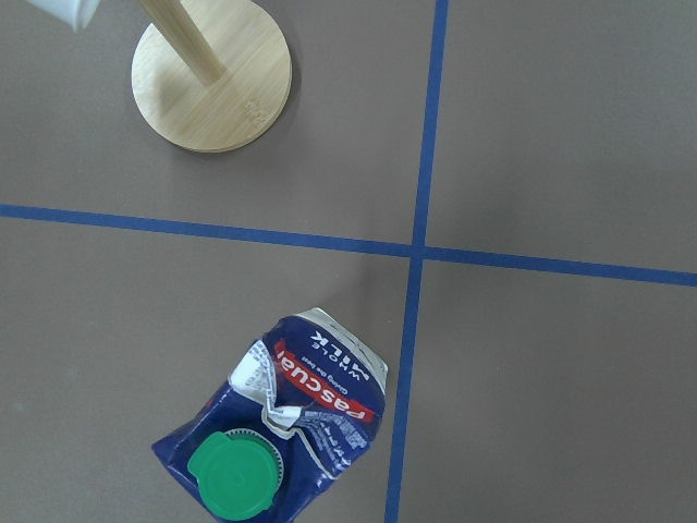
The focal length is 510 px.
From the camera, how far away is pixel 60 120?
41.3cm

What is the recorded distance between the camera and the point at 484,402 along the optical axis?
1.246 feet

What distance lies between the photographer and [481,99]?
39.4cm

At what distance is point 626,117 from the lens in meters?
0.39

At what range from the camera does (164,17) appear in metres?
0.30

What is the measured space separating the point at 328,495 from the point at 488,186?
0.26m

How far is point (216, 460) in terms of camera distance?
7.68 inches

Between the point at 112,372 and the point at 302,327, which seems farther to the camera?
the point at 112,372

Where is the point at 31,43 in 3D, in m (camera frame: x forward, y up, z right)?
(0.418, 0.184, -0.264)

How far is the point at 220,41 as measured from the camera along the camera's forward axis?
1.292ft

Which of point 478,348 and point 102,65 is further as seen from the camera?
point 102,65

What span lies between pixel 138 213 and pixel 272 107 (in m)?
0.14

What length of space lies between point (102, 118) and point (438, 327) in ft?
1.04

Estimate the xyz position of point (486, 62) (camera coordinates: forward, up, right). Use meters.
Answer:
(0.395, 0.158, 0.107)

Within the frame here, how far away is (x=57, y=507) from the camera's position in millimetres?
394

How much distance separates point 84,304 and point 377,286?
0.23 metres

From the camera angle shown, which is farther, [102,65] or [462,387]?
[102,65]

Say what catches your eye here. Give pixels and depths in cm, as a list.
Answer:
- wooden stand (214,76): 38.4 cm
- milk (277,430): 20.1 cm
